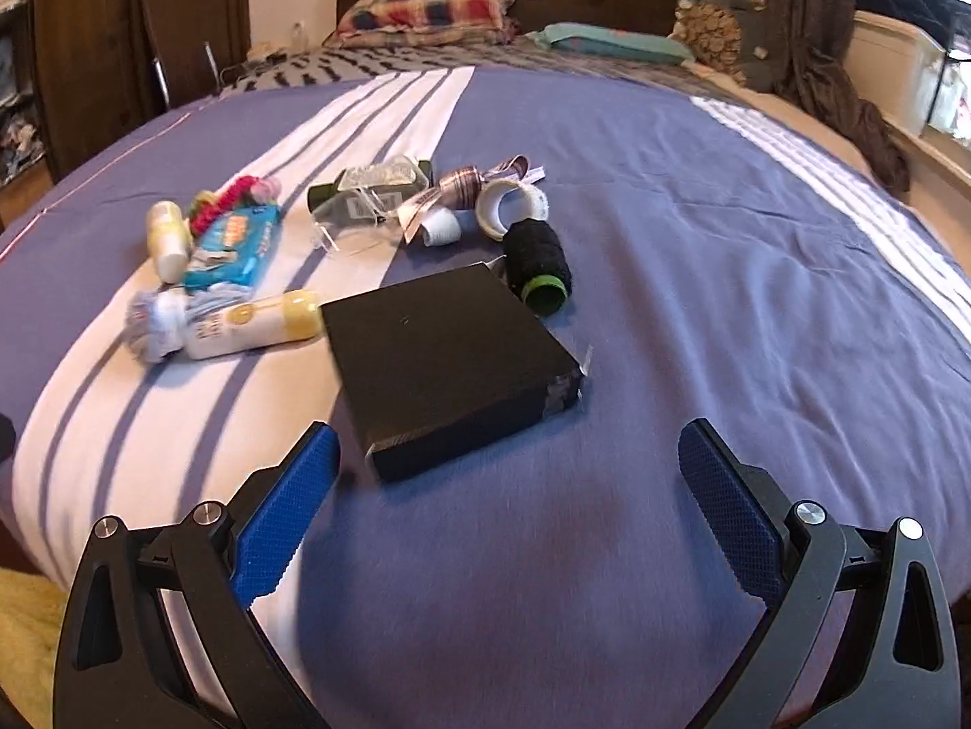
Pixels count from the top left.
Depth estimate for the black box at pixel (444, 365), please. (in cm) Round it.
Around 13cm.
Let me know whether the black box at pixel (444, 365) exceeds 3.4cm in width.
Yes.
